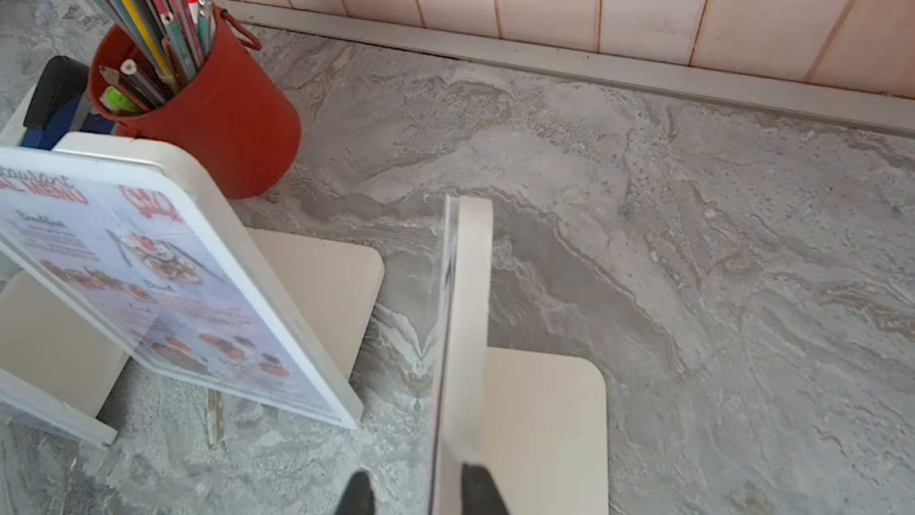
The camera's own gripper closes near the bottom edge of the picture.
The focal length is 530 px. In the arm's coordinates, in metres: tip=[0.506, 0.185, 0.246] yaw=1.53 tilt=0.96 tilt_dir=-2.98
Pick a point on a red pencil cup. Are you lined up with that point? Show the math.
Red pencil cup: pixel (233, 120)
Where the gripper would land if it went straight down: (426, 501)
Error right in the picture ≈ -0.175 m
Error up in the picture ≈ 0.204 m
Picture right, in the arm's axes = (cos(yaw), sin(yaw)) = (cos(1.53), sin(1.53)) = (0.041, 0.999)
Picture up, in the arm's axes = (-sin(yaw), cos(yaw)) = (-0.999, 0.041)
Move = error right × picture right + error up × picture up = -0.175 × (0.041, 0.999) + 0.204 × (-0.999, 0.041) = (-0.211, -0.166) m
Goal = tip + move = (0.506, 0.185) + (-0.211, -0.166) = (0.295, 0.019) m
Length of the move = √((-0.211)² + (-0.166)²) = 0.268 m
Lined up (within 0.02 m)? 0.268 ≥ 0.02, so no
